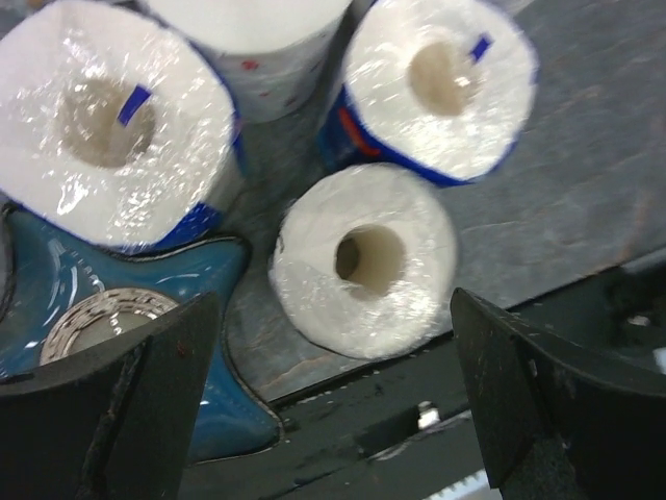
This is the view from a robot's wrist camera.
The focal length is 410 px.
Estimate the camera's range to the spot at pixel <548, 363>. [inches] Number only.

3.3

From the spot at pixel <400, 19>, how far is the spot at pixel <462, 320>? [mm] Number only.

156

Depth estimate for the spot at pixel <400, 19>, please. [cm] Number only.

20.4

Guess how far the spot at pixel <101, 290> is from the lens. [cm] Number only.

27.0

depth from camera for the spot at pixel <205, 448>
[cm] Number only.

26.6

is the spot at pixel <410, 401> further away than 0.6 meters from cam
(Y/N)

N.

